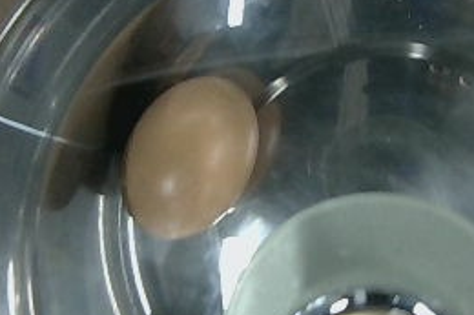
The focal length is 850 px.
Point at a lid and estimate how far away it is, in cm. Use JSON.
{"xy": [423, 97], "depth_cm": 30.1}
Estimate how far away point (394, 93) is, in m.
0.302
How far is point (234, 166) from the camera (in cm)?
28.6
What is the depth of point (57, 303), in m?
0.246
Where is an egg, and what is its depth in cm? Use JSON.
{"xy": [190, 164], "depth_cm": 27.8}
